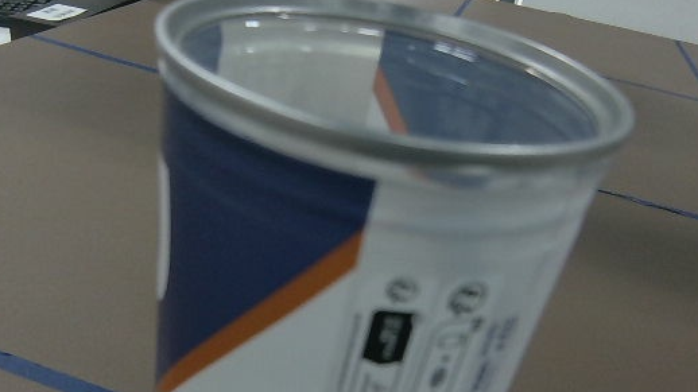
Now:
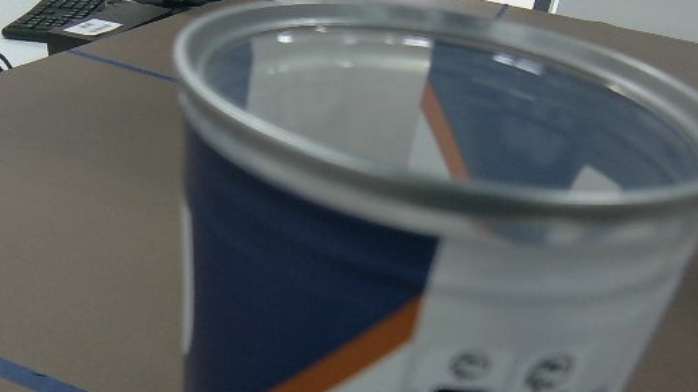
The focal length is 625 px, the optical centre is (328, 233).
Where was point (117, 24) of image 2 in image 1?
[82, 10]
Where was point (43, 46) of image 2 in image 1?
[6, 31]
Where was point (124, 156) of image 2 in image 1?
[89, 142]
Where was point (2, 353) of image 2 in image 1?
out of view
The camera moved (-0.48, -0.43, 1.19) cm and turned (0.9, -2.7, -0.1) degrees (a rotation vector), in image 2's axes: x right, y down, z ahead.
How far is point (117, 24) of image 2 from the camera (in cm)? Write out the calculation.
Match in image 1: (82, 10)
Lens distortion: small
With the camera's turn undone = (82, 10) rotated by (-0.9, 2.7, 0.1) degrees = (117, 24)
Shift in x = 117 − 117 = 0 px, too small to triangulate
Estimated depth ≈ 92.5 cm
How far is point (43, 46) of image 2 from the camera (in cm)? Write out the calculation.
Match in image 1: (6, 31)
Lens distortion: small
With the camera's turn undone = (6, 31) rotated by (-0.9, 2.7, 0.1) degrees = (44, 46)
Shift in x = 44 − 43 = 1 px, too small to triangulate
Estimated depth ≈ 100.0 cm
